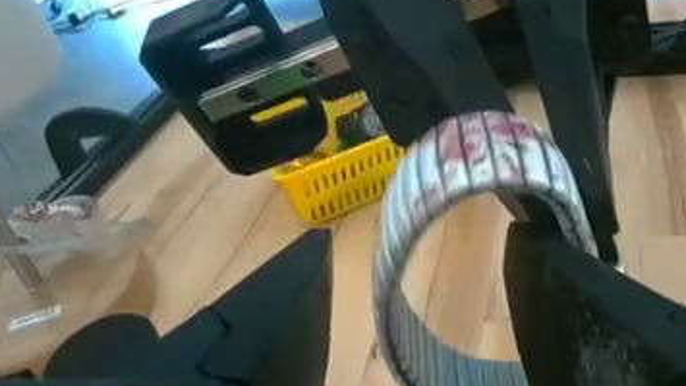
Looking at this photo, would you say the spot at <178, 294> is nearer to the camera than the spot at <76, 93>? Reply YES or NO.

YES

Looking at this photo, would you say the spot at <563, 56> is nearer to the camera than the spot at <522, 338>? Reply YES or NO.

NO

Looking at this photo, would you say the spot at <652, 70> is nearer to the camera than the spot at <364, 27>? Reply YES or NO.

NO

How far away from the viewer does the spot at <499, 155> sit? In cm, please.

9.8

